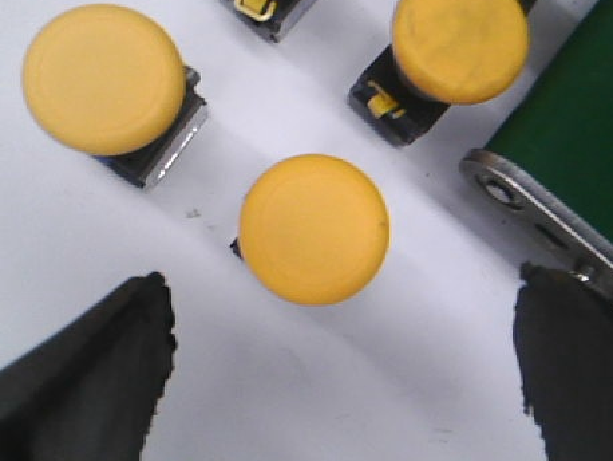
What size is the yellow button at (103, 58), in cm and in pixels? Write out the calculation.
Real size ≈ 3.7 cm
Opposite edges: (103, 4), (103, 154)
Apparent size = 154 − 4 = 150 px
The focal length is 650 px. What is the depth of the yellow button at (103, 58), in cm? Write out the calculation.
Distance from the camera = focal length × real size / apparent size = 650 × 3.7 / 150 = 16.0 cm
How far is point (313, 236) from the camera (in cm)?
16.2
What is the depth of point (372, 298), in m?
0.237
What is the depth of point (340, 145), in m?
0.243
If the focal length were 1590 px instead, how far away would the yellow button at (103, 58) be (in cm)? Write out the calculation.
Distance from the camera = focal length × real size / apparent size = 1590 × 3.7 / 150 = 39.2 cm
